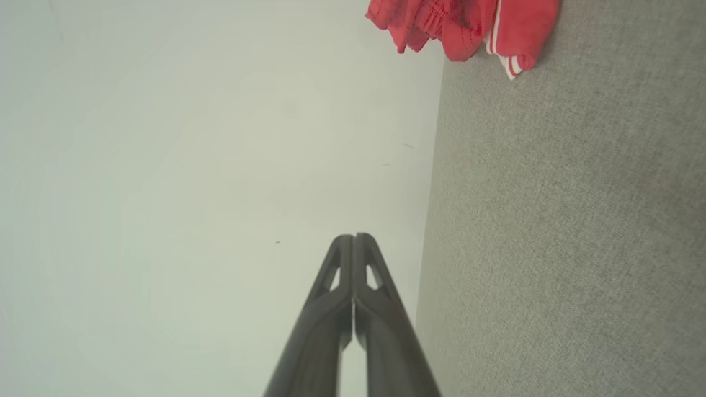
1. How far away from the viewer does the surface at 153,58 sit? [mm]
about 495 mm
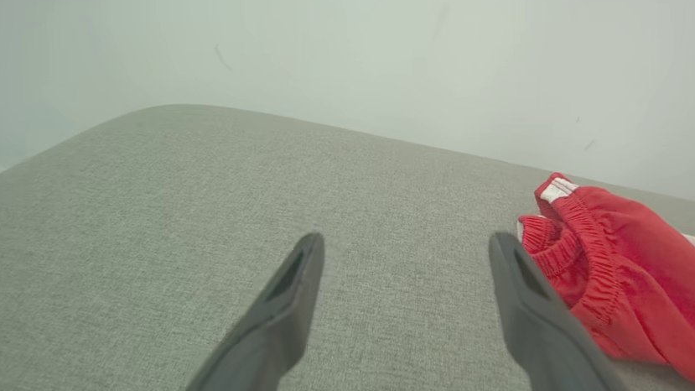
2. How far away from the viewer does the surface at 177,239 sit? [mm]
about 275 mm
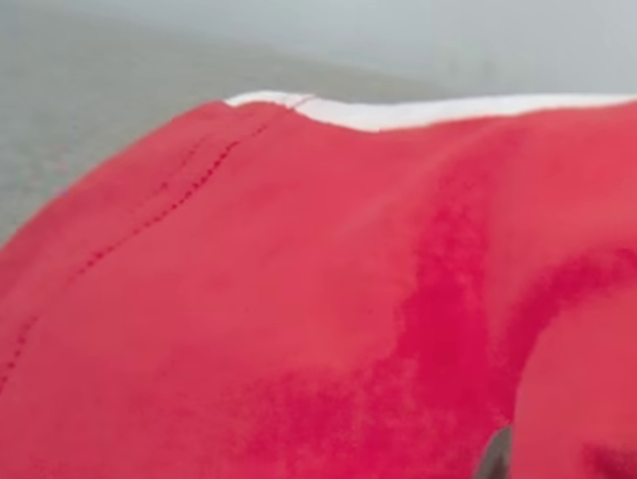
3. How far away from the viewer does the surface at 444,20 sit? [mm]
about 474 mm
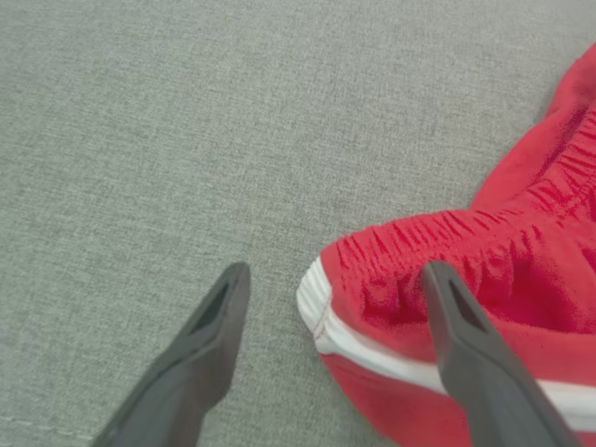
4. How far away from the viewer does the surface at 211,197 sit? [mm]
about 159 mm
